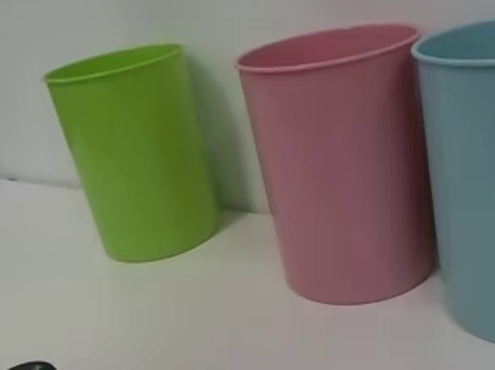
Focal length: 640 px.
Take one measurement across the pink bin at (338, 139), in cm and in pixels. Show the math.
Physical span ≈ 26.6 cm
Opposite edges: (325, 31), (366, 301)
Span in the image = √((366 - 325)² + (301 - 31)²) = 273 px
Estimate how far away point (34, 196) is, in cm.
104.8
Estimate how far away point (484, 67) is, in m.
0.397
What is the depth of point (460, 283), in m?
0.500
